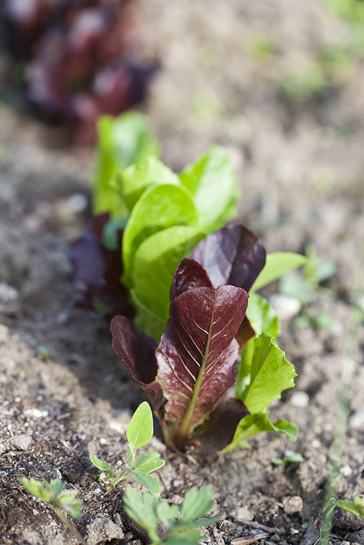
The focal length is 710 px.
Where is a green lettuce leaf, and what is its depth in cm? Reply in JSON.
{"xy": [118, 156], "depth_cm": 46.8}
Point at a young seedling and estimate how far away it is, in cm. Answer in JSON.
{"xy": [142, 459], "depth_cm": 30.8}
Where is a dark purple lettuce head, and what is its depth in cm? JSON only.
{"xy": [99, 272], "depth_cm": 39.3}
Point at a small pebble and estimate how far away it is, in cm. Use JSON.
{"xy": [103, 531], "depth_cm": 30.4}
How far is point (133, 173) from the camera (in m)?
0.370
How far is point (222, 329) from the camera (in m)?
0.314
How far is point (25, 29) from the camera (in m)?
0.604
